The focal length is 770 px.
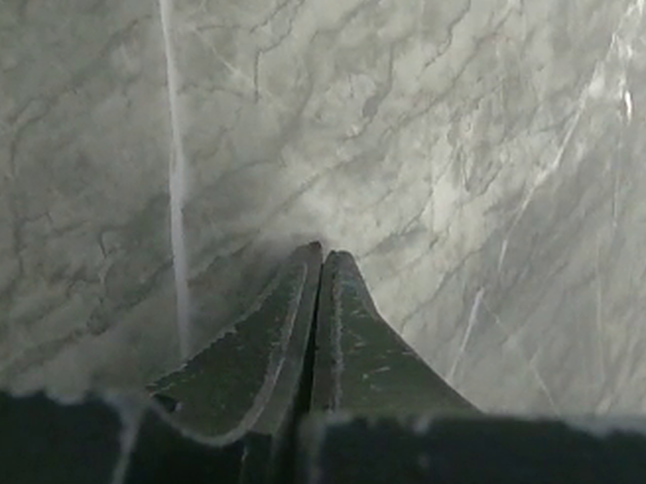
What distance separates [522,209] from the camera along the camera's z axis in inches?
7.93

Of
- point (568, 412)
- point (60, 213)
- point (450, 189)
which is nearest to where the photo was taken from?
point (60, 213)

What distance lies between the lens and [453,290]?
0.187 metres

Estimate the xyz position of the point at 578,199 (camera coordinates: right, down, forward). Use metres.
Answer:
(0.073, -0.012, 0.218)

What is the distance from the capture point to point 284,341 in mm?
97

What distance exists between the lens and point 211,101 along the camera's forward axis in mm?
135

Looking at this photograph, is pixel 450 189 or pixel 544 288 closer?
pixel 450 189

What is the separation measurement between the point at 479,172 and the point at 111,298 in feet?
0.317

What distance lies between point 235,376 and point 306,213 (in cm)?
7.0

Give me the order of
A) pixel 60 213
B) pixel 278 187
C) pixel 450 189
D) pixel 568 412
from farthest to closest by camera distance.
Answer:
1. pixel 568 412
2. pixel 450 189
3. pixel 278 187
4. pixel 60 213

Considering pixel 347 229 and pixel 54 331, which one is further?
pixel 347 229

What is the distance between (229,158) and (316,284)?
0.104ft

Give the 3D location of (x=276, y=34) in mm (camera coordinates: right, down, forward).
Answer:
(-9, -39, 141)

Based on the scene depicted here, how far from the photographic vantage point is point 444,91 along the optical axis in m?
0.174

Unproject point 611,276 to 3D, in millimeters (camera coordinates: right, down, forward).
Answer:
(90, 11, 238)

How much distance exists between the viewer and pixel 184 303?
13.9 centimetres

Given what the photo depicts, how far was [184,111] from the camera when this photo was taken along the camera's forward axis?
13.2cm

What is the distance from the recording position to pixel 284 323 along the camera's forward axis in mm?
104

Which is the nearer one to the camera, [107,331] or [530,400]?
[107,331]

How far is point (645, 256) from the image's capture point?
250 mm

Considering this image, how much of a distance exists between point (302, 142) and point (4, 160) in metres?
0.056

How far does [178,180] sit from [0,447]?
4.02 inches

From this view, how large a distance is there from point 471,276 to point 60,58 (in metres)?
0.113
